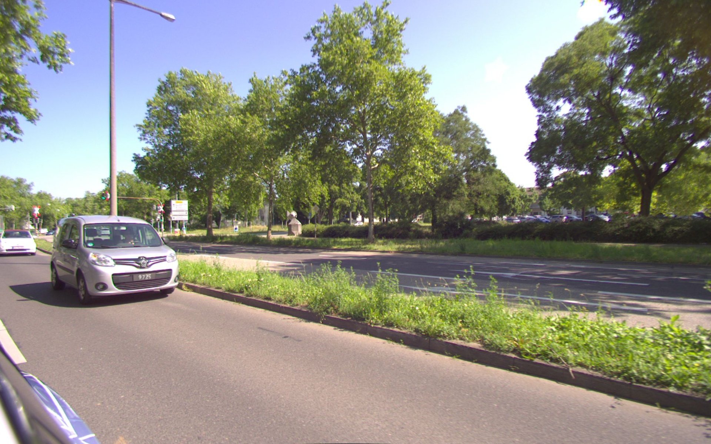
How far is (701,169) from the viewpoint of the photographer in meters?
25.8

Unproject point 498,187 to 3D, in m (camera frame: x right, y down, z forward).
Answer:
(13.07, -2.88, 32.36)

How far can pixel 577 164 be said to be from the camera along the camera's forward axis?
67.0 feet

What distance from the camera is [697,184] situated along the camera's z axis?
35.4 metres

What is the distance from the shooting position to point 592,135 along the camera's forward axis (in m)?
23.6

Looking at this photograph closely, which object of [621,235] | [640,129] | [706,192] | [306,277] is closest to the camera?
[306,277]

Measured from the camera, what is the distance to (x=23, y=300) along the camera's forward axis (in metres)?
7.64

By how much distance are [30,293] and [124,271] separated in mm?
2768

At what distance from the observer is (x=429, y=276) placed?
10463 mm

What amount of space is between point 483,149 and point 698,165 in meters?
14.6

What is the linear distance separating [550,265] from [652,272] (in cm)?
284

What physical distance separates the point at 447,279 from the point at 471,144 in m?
23.3

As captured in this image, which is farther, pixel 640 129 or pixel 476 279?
pixel 640 129

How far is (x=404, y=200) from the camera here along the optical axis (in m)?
31.3

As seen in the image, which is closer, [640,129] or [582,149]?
[582,149]

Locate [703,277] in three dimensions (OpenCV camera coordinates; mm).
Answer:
(9383, 1459, 9802)

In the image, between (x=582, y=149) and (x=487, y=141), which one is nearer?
(x=582, y=149)

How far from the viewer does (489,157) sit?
30.6 meters

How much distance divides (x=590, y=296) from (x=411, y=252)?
1217cm

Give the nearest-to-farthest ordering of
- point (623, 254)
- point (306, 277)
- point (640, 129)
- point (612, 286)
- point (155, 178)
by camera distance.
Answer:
point (612, 286) < point (306, 277) < point (623, 254) < point (640, 129) < point (155, 178)

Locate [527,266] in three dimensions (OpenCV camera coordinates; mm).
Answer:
(6245, 1552, 12957)

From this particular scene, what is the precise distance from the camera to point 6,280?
1109 centimetres

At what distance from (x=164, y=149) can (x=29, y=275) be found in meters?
30.5
